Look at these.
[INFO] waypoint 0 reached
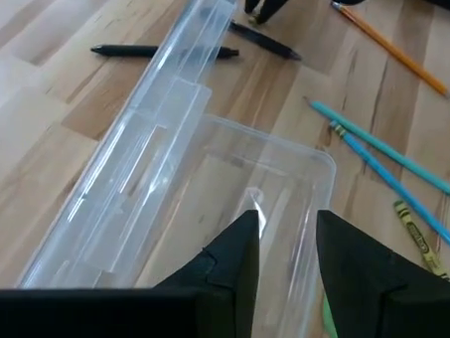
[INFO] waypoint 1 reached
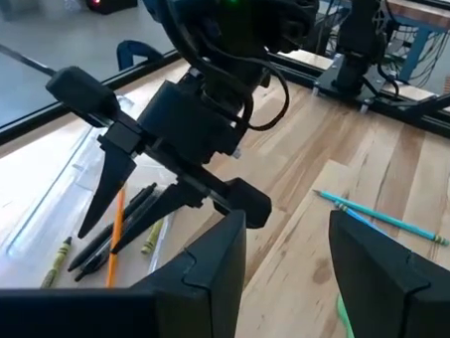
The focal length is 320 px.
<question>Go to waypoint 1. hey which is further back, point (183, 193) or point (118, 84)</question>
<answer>Point (118, 84) is the more distant one.</answer>
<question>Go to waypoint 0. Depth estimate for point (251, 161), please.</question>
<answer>Around 291 millimetres.</answer>
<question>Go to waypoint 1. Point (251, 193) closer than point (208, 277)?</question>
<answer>No</answer>
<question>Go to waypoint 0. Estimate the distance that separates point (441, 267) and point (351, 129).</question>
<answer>The distance is about 147 millimetres.</answer>
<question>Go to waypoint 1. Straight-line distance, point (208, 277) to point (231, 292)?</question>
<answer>~21 millimetres</answer>
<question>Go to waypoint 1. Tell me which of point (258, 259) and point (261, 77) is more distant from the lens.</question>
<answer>Point (258, 259) is the farther one.</answer>
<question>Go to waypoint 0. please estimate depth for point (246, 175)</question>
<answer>Around 285 millimetres.</answer>
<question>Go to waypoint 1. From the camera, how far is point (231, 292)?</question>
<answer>The depth is 81 millimetres.</answer>
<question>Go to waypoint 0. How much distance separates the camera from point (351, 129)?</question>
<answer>Approximately 308 millimetres.</answer>
